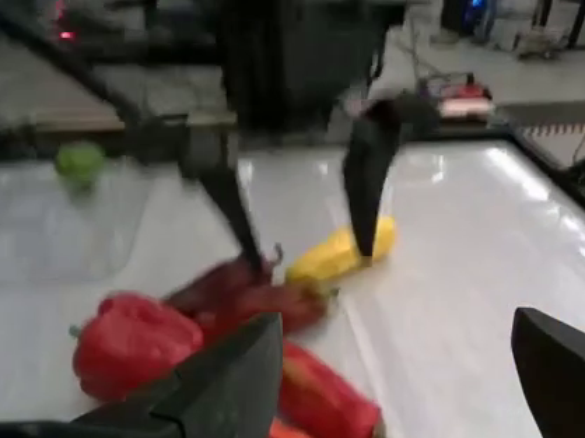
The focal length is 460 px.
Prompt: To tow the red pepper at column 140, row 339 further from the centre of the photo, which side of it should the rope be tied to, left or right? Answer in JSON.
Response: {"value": "left"}

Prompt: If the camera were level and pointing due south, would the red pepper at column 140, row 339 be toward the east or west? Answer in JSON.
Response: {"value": "east"}

